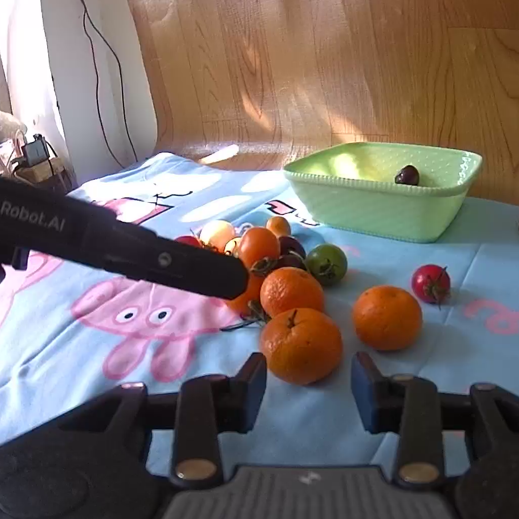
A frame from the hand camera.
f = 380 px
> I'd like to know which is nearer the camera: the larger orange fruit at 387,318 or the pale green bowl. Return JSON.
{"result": "larger orange fruit"}
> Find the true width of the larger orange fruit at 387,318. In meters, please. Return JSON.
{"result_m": 0.037}
